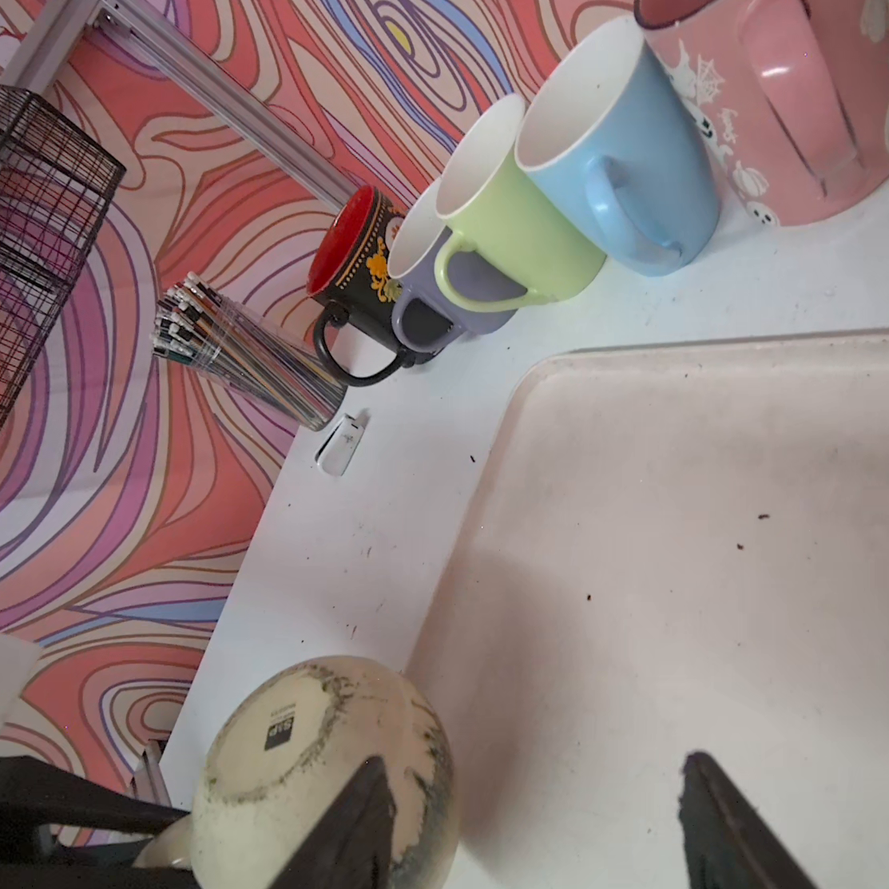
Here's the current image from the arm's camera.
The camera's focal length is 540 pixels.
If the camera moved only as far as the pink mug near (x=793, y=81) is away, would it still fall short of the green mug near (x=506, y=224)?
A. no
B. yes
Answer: B.
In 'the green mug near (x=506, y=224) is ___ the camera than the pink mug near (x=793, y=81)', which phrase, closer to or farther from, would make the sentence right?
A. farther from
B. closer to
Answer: A.
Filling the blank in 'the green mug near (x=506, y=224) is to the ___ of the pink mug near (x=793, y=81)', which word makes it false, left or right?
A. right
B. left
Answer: A.
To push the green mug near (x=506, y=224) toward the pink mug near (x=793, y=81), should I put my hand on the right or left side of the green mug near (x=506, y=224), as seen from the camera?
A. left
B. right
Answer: A.
